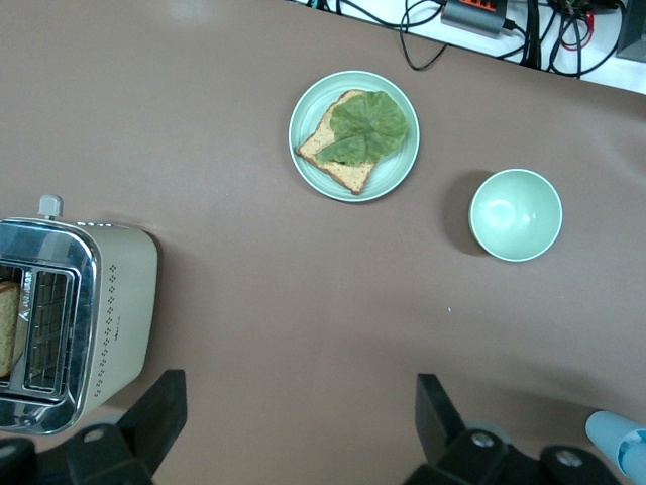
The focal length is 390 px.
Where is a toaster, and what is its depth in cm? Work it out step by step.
Position in the image: (82, 278)
Opposite edges: (78, 222), (78, 418)
Apparent size = 418 - 222 = 196 px
Actual size ≈ 23.2 cm
Distance from the camera = focal length × actual size / apparent size = 390 × 23.2 / 196 = 46.2 cm
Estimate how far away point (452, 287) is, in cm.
62.3
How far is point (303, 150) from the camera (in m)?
0.59
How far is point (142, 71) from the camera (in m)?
0.62
